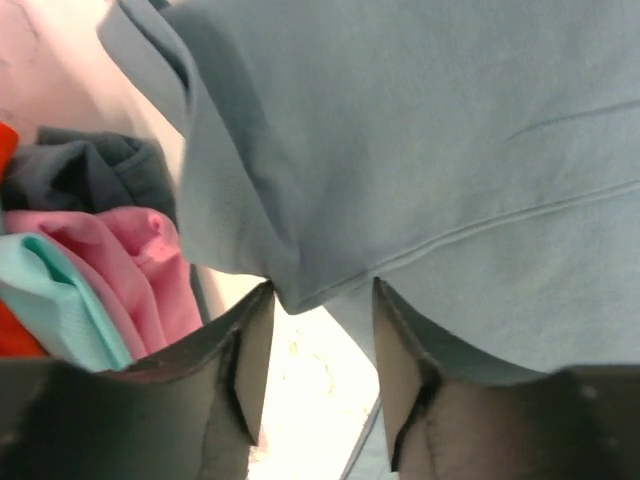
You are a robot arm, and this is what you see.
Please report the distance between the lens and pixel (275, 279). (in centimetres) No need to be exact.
17 centimetres.
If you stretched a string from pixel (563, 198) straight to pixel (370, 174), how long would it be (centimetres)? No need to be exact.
8 centimetres.
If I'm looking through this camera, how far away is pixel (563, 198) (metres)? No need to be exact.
0.15 metres.
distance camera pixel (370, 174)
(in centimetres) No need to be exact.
16 centimetres.
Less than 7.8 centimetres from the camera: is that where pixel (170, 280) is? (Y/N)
N.
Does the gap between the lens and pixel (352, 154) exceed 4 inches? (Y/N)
Y.
